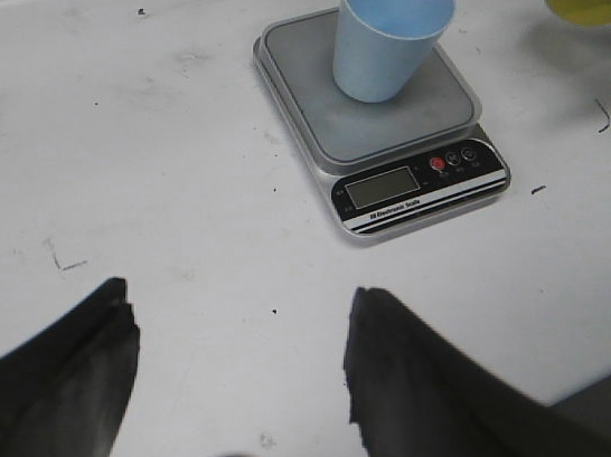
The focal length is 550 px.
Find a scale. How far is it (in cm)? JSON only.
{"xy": [398, 164], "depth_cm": 42.1}
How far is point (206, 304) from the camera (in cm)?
37.9
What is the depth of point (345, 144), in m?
0.407
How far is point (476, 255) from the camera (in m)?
0.413
